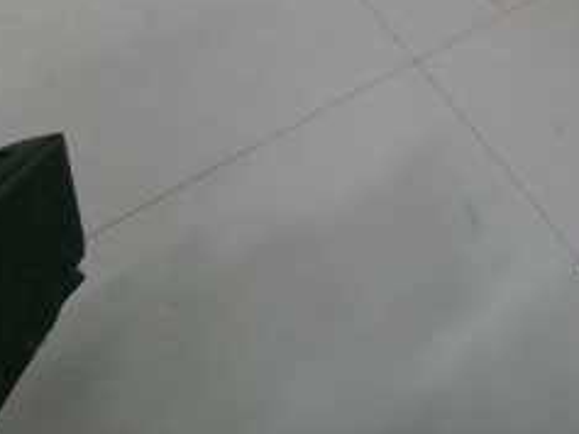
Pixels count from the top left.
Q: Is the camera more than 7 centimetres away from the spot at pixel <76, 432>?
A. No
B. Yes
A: B
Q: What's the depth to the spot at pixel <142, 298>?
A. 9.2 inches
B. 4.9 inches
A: B
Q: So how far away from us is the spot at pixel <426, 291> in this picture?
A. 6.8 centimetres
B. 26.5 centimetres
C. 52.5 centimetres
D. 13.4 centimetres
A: D
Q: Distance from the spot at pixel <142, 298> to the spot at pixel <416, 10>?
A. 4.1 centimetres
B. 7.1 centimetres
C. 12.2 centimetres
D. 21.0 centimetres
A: C
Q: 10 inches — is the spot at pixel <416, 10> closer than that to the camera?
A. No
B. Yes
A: B
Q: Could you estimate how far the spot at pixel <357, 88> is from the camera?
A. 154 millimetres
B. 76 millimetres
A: A
